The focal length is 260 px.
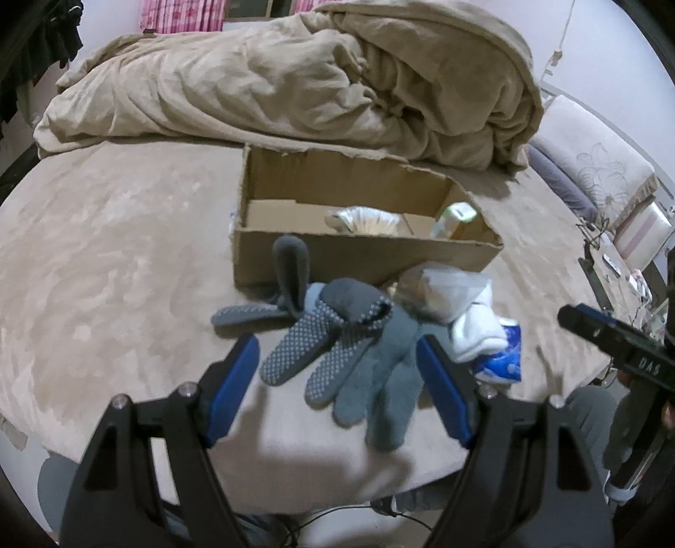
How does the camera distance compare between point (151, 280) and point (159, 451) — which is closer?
point (159, 451)

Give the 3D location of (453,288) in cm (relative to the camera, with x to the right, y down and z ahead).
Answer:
(8.6, 1.2, 17.5)

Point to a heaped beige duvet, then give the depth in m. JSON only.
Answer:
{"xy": [295, 80], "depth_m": 0.301}

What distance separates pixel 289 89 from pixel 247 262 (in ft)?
0.978

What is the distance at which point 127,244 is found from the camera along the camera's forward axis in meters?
0.198

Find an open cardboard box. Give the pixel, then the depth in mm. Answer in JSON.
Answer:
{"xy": [363, 257], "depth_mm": 192}

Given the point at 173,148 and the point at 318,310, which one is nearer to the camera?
the point at 318,310

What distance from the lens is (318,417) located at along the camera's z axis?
6.35 inches

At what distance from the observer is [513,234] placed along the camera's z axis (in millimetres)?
385

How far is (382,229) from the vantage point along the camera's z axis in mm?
243

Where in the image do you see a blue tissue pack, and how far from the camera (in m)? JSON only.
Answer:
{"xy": [500, 358], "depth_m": 0.198}

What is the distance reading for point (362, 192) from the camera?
0.942 ft

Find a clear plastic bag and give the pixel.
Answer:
[443,291]

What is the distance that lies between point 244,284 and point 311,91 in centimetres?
30.6

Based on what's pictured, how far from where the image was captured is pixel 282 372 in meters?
0.165

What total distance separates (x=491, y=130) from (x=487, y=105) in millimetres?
201

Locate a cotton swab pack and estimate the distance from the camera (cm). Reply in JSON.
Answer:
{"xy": [365, 219], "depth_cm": 24.8}

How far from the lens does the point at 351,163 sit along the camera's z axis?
0.259 metres

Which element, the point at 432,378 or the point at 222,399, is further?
the point at 432,378

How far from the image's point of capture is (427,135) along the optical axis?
0.415 metres

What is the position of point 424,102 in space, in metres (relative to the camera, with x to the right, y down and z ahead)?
(0.155, -0.296, 0.360)

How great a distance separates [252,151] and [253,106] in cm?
17.7
